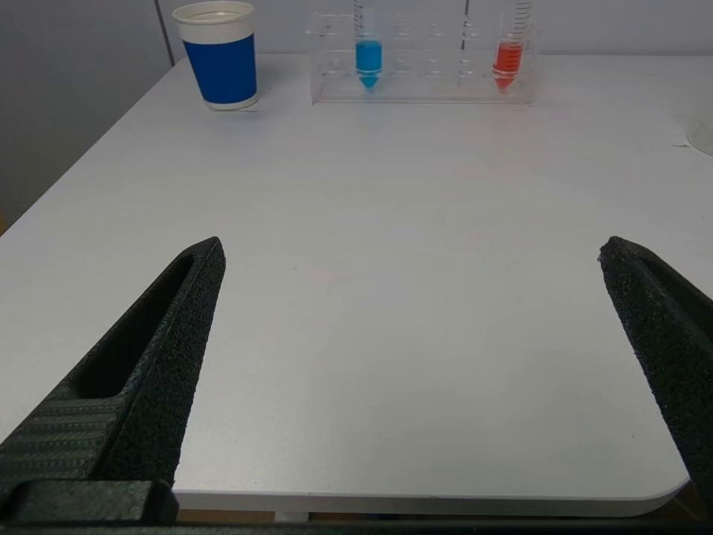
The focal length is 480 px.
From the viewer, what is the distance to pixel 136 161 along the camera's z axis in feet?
1.45

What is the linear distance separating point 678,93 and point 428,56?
0.29 m

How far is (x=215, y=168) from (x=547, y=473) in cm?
35.1

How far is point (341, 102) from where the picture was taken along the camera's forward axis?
53.1 centimetres

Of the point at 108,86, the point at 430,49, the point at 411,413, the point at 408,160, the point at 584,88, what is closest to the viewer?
the point at 411,413

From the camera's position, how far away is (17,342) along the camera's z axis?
285 millimetres

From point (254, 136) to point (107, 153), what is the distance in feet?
0.45

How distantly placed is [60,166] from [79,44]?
243 mm

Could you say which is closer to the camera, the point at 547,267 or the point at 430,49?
the point at 547,267

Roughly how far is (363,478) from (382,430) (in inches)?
0.98

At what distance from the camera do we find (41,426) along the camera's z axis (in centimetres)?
7.1

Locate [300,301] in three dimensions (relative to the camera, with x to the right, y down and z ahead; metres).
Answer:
(-0.034, 0.021, 0.300)

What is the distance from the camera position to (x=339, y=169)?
419 mm

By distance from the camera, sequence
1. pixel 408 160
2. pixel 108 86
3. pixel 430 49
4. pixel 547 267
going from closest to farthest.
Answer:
pixel 547 267
pixel 408 160
pixel 430 49
pixel 108 86

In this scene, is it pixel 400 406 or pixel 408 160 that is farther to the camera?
pixel 408 160

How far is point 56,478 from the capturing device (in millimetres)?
64

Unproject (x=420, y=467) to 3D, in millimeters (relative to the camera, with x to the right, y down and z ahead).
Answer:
(30, 91, 218)

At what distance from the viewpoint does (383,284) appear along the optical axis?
1.009 feet

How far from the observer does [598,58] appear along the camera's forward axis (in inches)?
24.83

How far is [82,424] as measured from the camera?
71mm

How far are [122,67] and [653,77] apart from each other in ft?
2.42

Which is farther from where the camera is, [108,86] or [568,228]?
[108,86]

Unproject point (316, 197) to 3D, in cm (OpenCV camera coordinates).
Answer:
(-3.1, -5.6, 38.7)
